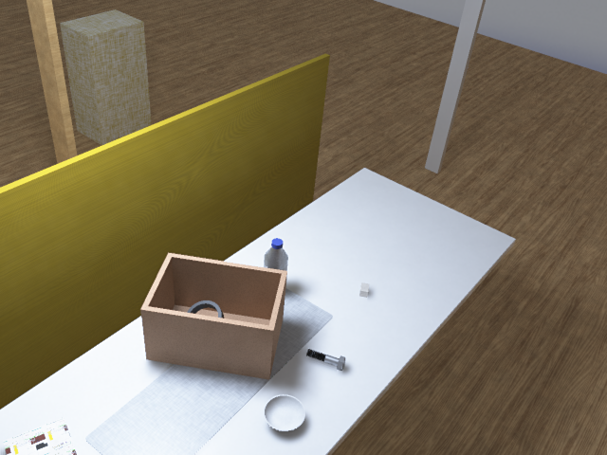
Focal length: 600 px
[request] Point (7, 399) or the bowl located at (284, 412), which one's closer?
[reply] The bowl located at (284, 412).
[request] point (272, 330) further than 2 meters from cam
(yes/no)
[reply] No.
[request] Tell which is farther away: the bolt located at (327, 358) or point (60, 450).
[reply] the bolt located at (327, 358)
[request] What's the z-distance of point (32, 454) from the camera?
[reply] 1.21 meters, roughly.
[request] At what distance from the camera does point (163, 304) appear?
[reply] It's roughly 1.48 meters from the lens.
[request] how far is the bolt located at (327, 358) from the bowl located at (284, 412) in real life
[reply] That's roughly 0.18 meters.
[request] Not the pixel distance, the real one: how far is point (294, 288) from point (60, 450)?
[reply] Around 0.72 meters.
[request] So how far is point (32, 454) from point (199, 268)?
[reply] 0.54 meters
